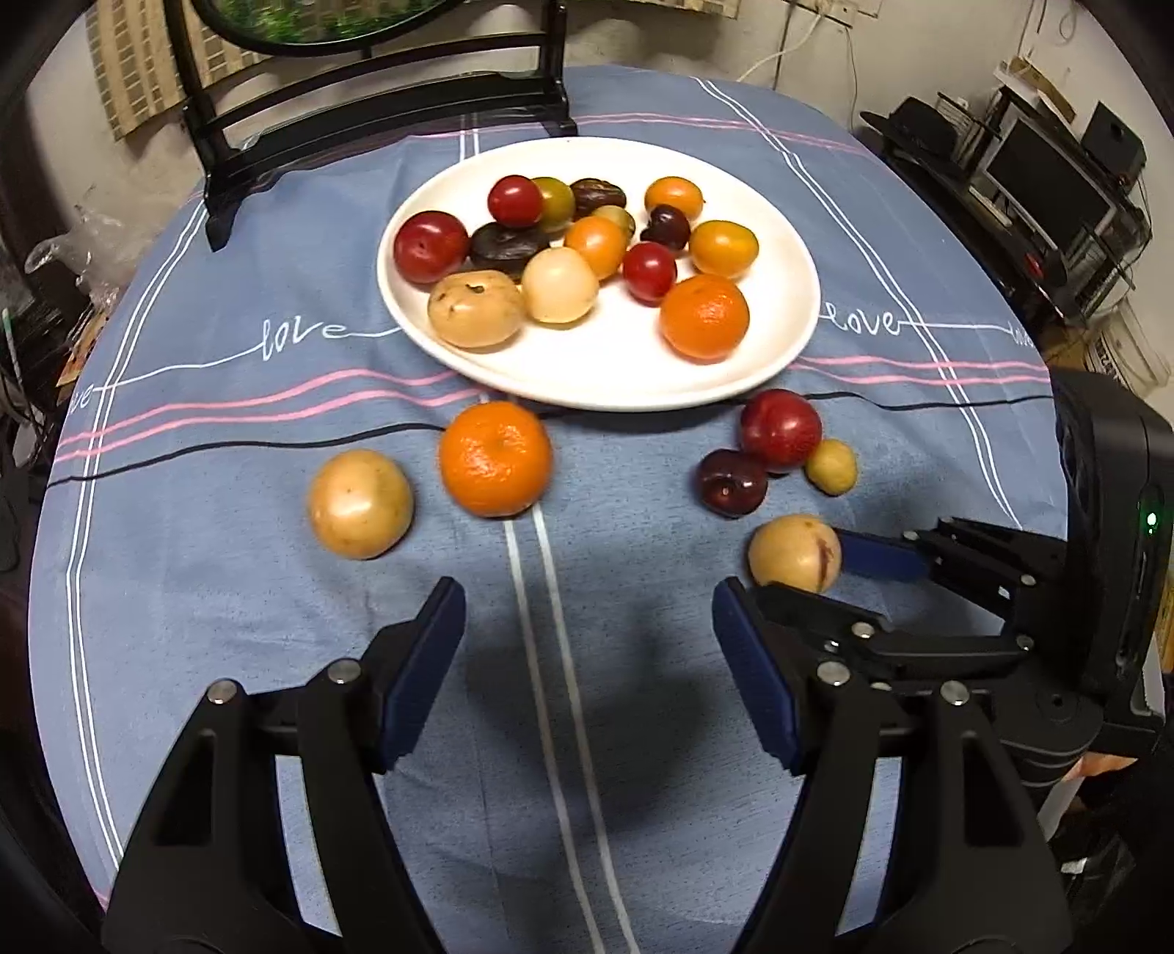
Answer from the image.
If the orange fruit seen at x=495, y=455 were slid straight toward the yellow-green fruit seen at x=829, y=468, would it move right or left across the image?
right
If the robot finishes with the yellow-green fruit seen at x=829, y=468 and moves on to the orange fruit seen at x=495, y=455, is its sideways motion in the image to the right or left?
left
